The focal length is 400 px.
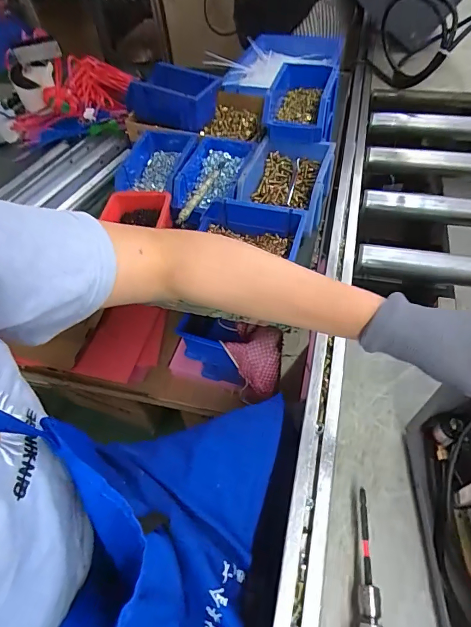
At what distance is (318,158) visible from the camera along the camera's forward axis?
2.131 ft

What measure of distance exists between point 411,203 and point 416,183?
14.4 cm

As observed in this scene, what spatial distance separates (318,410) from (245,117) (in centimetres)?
58.4

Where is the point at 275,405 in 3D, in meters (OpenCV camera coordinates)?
(0.060, 0.139, 0.599)

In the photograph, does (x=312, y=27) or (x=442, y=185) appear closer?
(x=442, y=185)

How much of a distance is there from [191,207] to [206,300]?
29.5cm

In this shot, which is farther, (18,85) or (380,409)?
(18,85)

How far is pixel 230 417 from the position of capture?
1.960 feet

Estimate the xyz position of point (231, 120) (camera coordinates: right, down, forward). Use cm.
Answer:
(-0.8, -38.2, 78.4)

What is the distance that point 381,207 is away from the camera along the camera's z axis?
2.460 feet

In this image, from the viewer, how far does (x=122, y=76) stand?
2.860ft

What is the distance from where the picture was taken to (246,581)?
1.645 feet

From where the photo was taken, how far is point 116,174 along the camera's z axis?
0.666 meters

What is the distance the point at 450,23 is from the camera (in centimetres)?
92.9

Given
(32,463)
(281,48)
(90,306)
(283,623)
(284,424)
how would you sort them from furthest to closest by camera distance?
(281,48), (284,424), (283,623), (90,306), (32,463)

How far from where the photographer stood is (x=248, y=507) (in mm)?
513

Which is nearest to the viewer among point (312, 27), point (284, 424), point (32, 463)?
point (32, 463)

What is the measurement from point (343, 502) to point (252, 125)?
65.3cm

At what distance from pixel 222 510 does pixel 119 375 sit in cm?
57.7

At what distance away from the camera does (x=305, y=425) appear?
0.473 metres

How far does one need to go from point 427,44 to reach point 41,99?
962mm

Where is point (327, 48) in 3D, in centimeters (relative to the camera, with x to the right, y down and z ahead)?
(19.7, -56.6, 84.7)

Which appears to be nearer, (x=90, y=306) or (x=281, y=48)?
(x=90, y=306)
